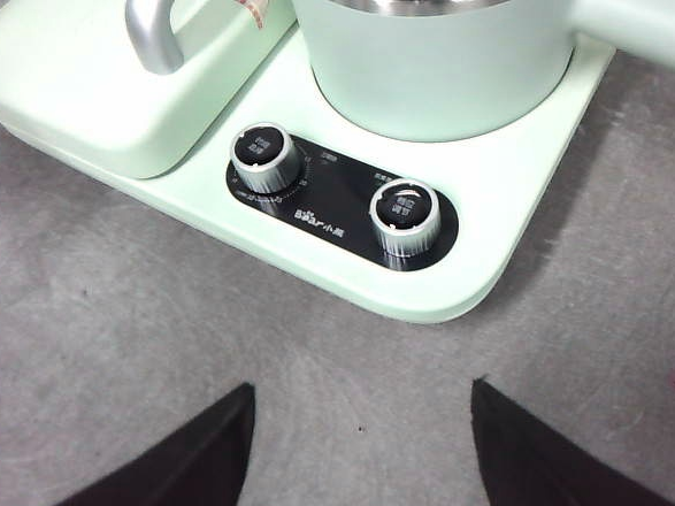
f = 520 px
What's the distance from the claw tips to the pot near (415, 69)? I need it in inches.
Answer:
6.8 inches
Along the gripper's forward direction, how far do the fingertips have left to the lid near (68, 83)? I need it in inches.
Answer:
8.2 inches
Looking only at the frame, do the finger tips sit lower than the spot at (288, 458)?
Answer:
no
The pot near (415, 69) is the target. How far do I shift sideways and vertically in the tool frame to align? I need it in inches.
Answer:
right by 1.0 inches, up by 2.9 inches
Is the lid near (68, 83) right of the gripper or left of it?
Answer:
left
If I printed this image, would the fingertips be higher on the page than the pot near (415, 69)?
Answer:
no
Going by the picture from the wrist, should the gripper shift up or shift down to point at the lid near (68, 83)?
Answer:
up
